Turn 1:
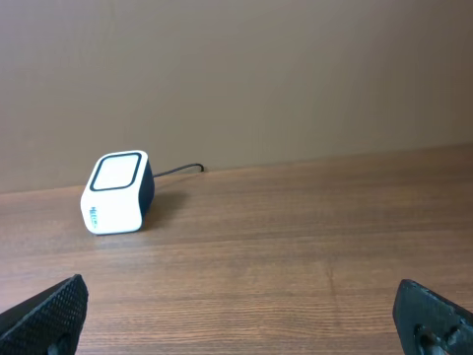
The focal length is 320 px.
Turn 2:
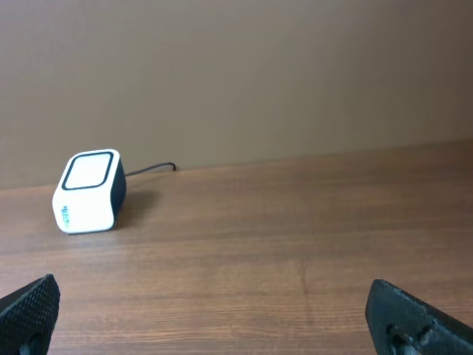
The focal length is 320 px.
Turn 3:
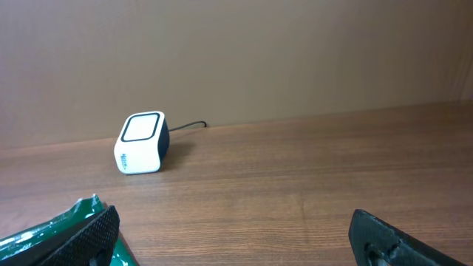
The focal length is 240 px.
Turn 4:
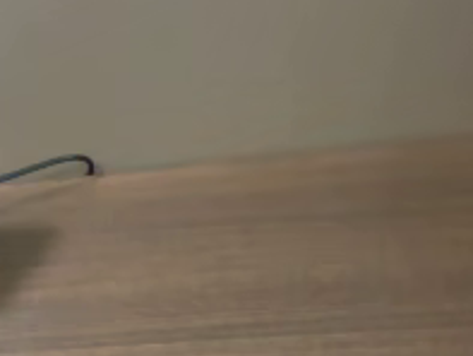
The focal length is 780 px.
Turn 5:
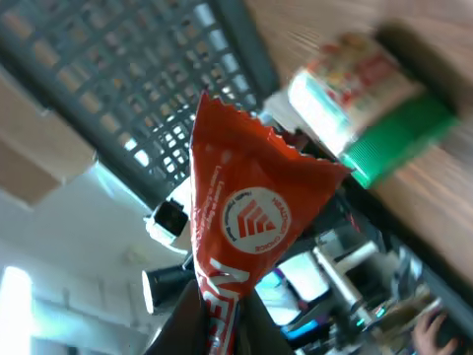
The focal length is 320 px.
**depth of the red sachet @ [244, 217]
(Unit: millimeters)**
Looks like 73mm.

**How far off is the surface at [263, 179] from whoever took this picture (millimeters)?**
74mm, roughly.

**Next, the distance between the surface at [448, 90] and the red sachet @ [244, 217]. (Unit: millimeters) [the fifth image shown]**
Close to 177mm.

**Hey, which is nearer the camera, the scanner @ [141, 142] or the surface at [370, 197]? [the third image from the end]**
The surface at [370, 197] is closer.

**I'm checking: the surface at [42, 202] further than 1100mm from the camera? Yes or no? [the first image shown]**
No

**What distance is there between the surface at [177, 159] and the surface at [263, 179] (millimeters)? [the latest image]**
It's about 420mm.

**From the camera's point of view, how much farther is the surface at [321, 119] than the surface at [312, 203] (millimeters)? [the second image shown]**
120mm behind.

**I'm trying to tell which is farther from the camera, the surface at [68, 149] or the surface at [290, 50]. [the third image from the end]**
I think the surface at [68, 149].

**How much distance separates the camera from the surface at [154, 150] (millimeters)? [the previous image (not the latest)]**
627mm, roughly.

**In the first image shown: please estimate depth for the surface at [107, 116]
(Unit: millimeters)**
Estimated at 603mm.

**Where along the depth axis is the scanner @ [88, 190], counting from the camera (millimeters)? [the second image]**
The scanner @ [88, 190] sits about 448mm away.

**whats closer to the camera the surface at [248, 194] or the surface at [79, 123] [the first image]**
That would be the surface at [248, 194].

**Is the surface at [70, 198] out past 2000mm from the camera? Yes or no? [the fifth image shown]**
Yes

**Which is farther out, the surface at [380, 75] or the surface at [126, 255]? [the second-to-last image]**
The surface at [380, 75] sits farther back.

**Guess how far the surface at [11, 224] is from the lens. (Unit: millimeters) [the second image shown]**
Estimated at 506mm.

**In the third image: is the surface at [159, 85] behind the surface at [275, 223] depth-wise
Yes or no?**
Yes

